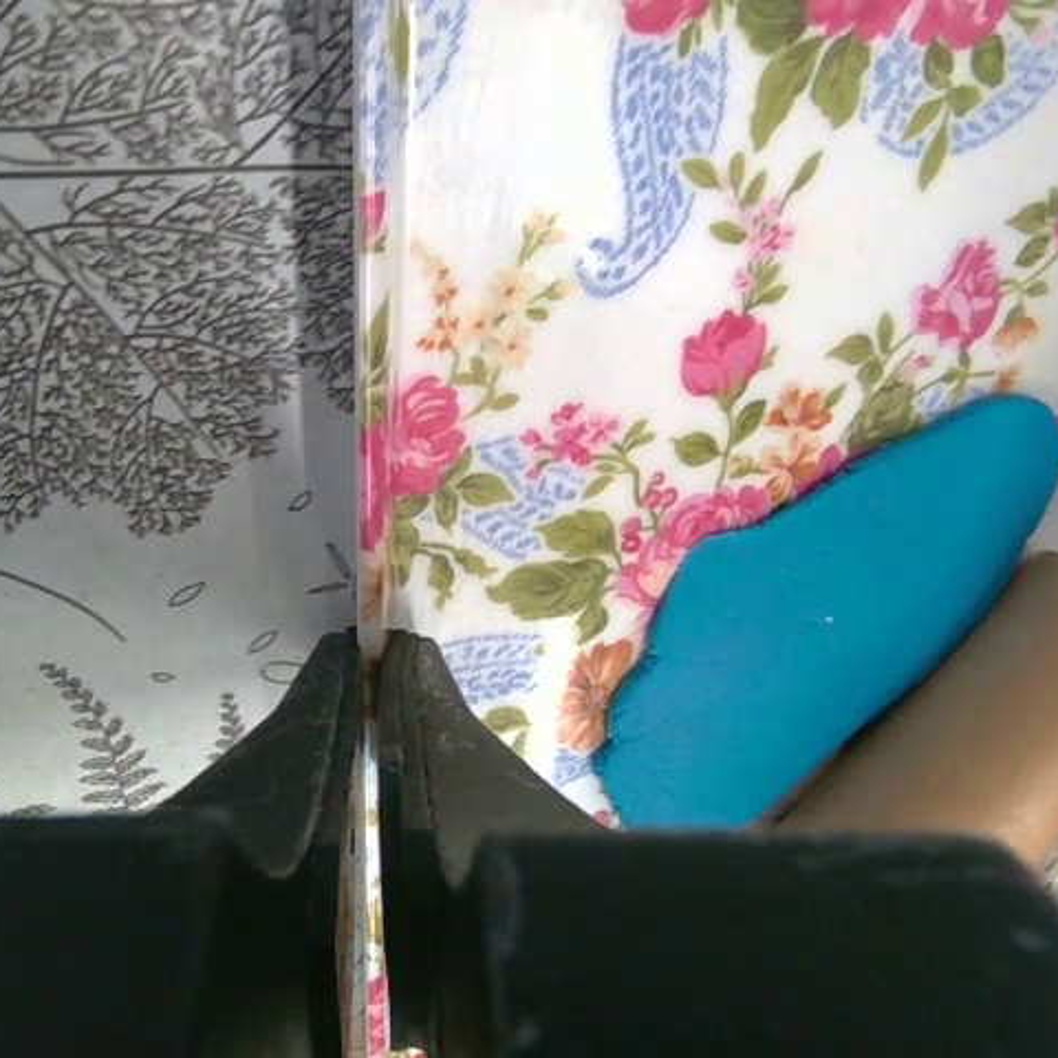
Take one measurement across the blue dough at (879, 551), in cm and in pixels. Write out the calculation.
Actual size ≈ 11.3 cm
Endpoints: (606, 784), (1048, 409)
Apparent size = √((1048 − 606)² + (784 − 409)²) = 580 px
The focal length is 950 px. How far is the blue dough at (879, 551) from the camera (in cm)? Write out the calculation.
Depth = focal length × actual size / apparent size = 950 × 11.3 / 580 = 18.5 cm
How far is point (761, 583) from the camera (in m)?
0.18
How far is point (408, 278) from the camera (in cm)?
12.5
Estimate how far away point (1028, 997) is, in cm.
3.0
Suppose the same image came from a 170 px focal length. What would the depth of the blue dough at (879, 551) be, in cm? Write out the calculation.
Depth = focal length × actual size / apparent size = 170 × 11.3 / 580 = 3.3 cm
